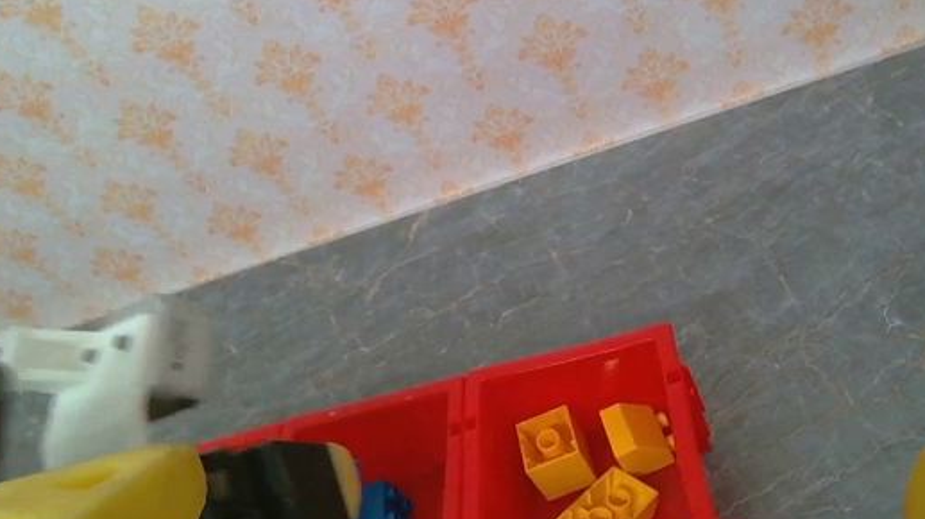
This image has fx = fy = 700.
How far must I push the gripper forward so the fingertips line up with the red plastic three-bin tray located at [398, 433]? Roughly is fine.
25 cm
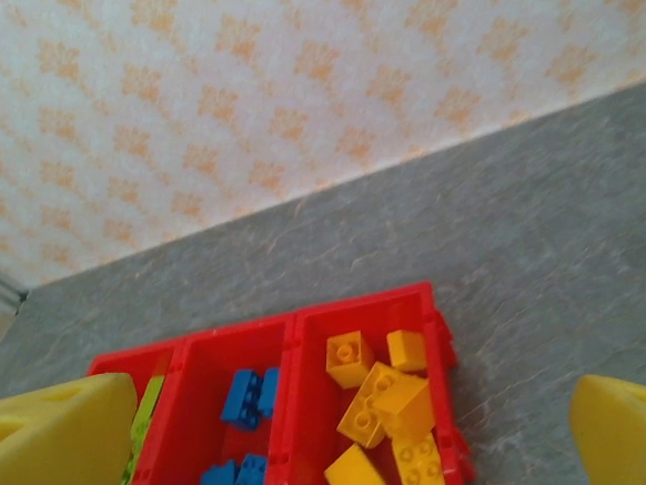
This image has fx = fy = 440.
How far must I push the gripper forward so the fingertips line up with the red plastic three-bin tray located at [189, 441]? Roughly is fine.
18 cm
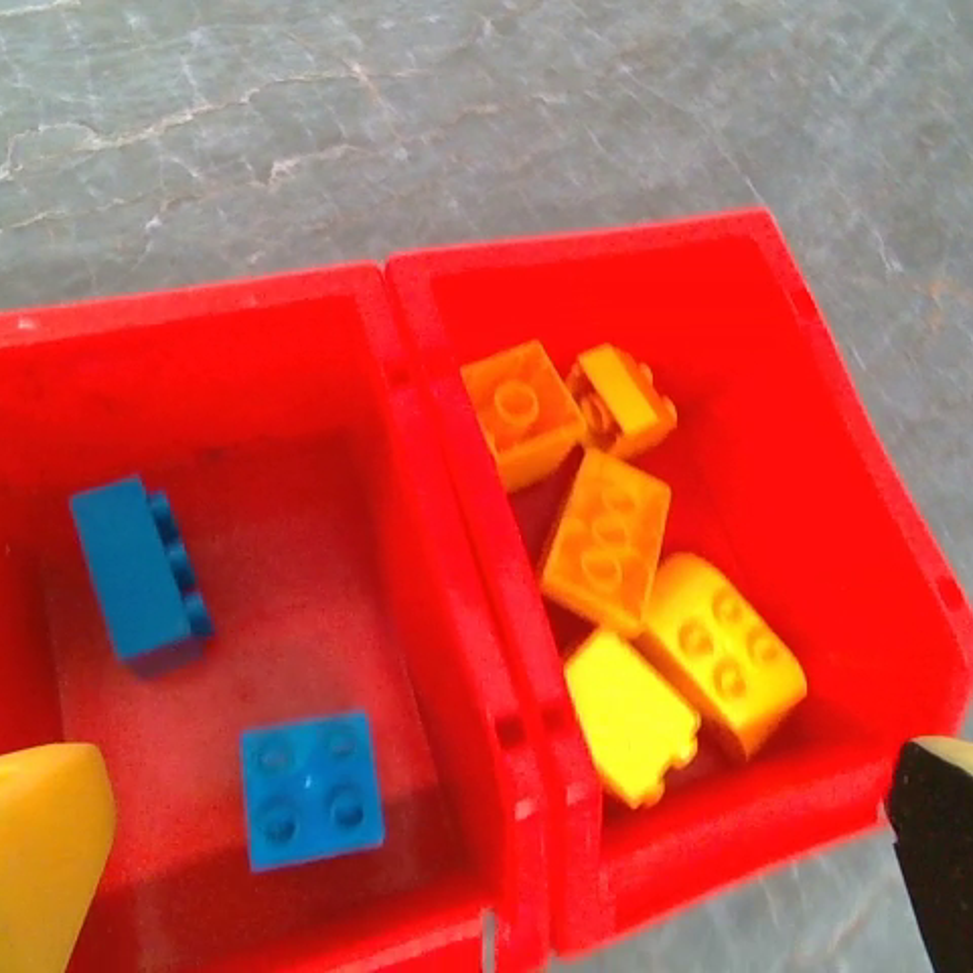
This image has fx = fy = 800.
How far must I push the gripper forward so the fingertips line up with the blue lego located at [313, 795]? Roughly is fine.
7 cm
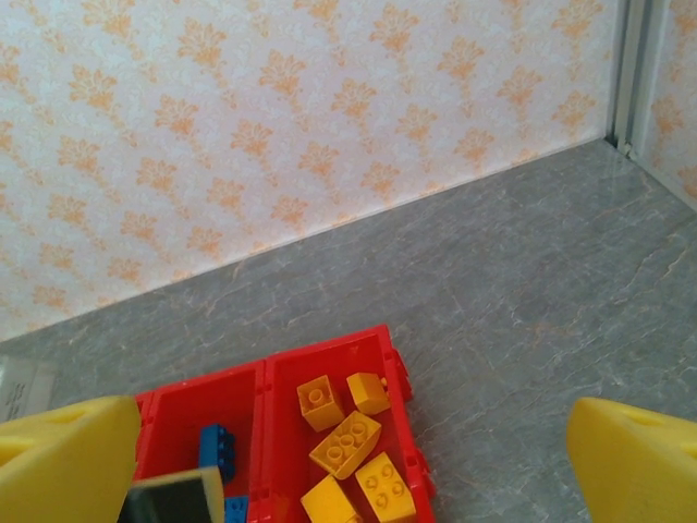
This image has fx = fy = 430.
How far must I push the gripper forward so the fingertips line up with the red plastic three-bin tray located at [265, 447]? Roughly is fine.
17 cm
